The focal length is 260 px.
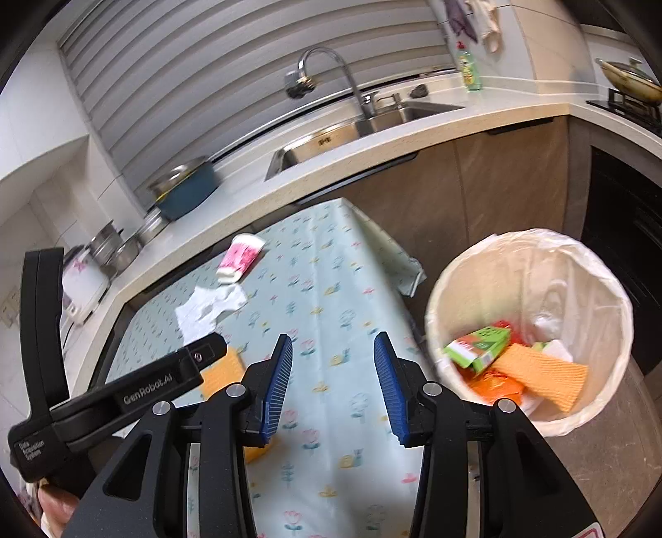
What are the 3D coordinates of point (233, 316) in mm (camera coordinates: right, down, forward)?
(-146, 56, 356)

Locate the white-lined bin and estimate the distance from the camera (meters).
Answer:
(529, 257), 0.272 meters

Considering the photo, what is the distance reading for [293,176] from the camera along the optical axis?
507 mm

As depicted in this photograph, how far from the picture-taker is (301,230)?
0.459m

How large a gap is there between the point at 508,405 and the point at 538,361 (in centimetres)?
28.5

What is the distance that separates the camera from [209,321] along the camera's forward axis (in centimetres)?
36.9

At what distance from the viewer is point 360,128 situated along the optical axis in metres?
0.850

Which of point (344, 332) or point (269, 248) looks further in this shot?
point (269, 248)

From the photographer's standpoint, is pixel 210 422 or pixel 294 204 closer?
pixel 210 422

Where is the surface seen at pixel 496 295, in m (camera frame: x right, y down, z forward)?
(0.246, 0.026, 0.330)

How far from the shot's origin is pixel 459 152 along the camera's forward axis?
499mm

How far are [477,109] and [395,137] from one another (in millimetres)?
270

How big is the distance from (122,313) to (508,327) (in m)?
0.955

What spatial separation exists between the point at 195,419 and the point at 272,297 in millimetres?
287

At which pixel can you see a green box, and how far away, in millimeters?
(479, 347), 273 millimeters

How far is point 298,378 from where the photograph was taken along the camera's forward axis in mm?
237

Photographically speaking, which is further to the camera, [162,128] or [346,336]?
[162,128]

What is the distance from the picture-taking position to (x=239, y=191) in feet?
2.076

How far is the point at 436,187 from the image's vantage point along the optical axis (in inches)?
21.76

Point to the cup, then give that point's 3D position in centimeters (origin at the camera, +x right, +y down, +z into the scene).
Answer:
(243,259), at (-15.1, -3.3, 41.7)
